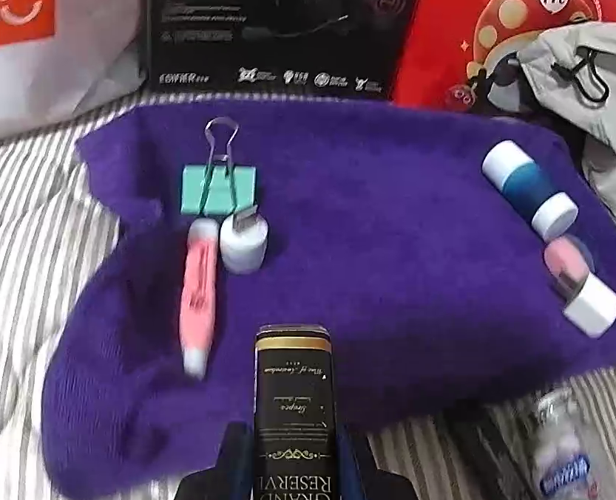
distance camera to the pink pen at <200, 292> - 8.1 inches.
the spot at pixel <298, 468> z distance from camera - 4.2 inches.
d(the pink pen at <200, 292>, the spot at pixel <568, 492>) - 7.6 inches.
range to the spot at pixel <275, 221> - 10.3 inches.
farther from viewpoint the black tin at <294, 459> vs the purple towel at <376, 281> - The purple towel.
